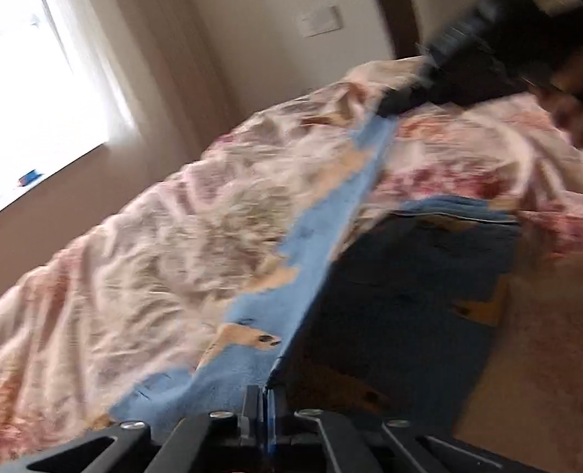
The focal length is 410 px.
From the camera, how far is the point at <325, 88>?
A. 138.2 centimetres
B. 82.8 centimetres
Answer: B. 82.8 centimetres
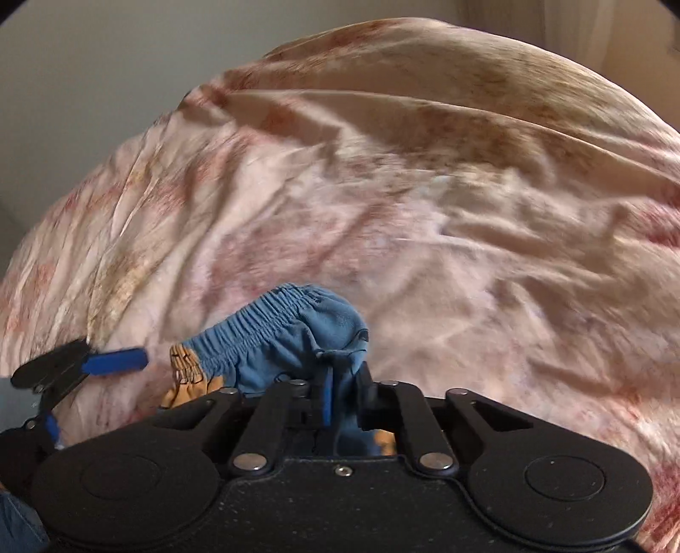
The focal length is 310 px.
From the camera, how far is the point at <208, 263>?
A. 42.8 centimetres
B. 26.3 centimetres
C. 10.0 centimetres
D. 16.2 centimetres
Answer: B. 26.3 centimetres
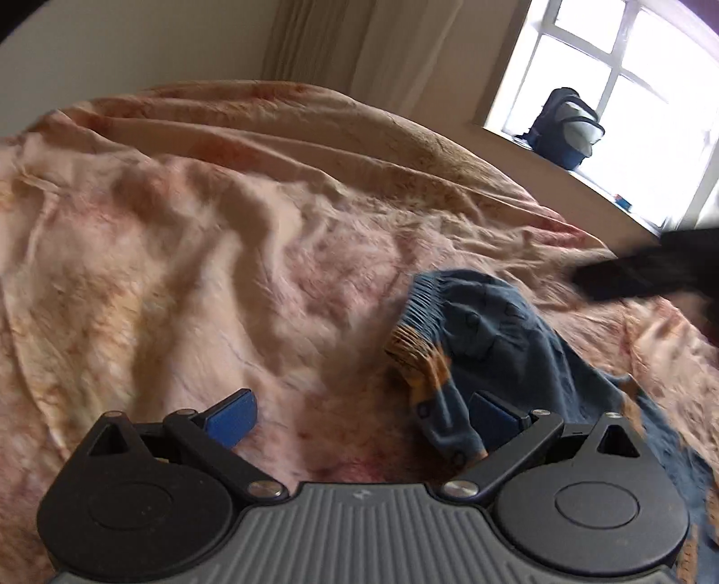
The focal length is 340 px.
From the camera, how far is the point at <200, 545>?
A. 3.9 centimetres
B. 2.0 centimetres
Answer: A. 3.9 centimetres
